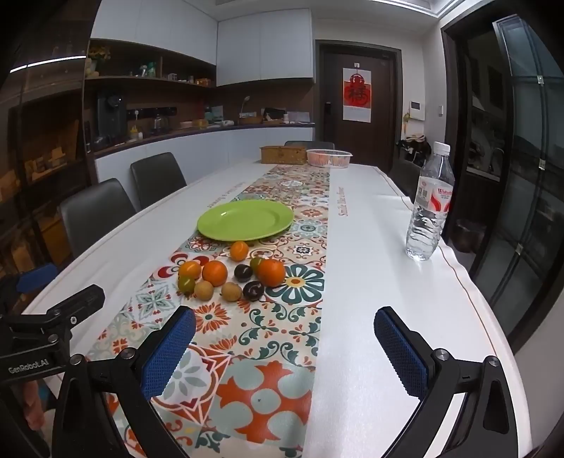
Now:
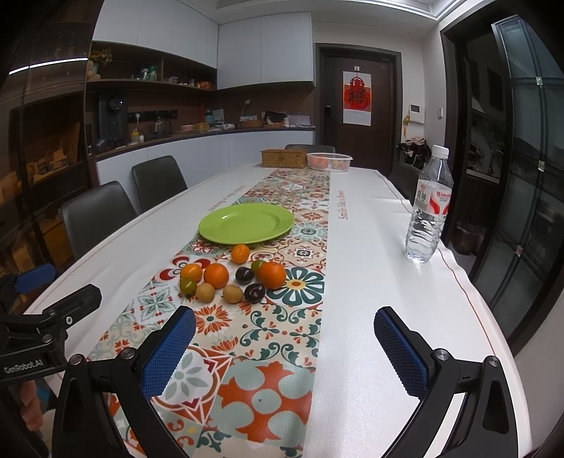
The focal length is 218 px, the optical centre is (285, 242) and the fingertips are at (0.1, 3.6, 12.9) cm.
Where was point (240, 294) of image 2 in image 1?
[239, 291]
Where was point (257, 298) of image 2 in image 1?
[256, 296]
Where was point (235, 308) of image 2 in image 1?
[234, 306]
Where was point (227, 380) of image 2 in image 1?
[226, 380]
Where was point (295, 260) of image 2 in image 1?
[295, 257]
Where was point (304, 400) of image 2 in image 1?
[304, 400]
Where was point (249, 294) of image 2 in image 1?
[247, 292]
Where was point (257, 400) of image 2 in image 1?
[256, 399]
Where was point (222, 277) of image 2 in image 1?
[220, 274]
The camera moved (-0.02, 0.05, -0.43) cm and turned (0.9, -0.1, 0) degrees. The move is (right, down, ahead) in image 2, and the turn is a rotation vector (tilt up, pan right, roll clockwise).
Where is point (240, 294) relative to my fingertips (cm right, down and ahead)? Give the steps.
In image 1: (239, 291)
Lens distortion: small
Without the rotation = (239, 291) rotated by (-0.9, 0.1, 0) degrees = (239, 295)
Parallax in x = 239 - 240 = -1 px, too small to triangulate
Depth ≈ 28.5 cm
Right of the camera ≈ -6.1 cm
Down from the camera ≈ 7.0 cm
From the fingertips = (right, down, depth) - fingertips = (-6.1, 7.0, 28.5) - (0.1, 3.6, 12.9) = (-6.2, 3.4, 15.6) cm
Would closing now pinch that exact spot? no
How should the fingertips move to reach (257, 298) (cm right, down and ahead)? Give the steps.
In image 1: (256, 296)
Lens distortion: small
Without the rotation = (256, 296) rotated by (-0.9, 0.1, 0) degrees = (256, 300)
Parallax in y = 300 - 298 = 2 px, too small to triangulate
Depth ≈ 28.5 cm
Right of the camera ≈ -3.8 cm
Down from the camera ≈ 7.6 cm
From the fingertips = (right, down, depth) - fingertips = (-3.8, 7.6, 28.5) - (0.1, 3.6, 12.9) = (-3.9, 4.0, 15.6) cm
Would closing now pinch that exact spot? no
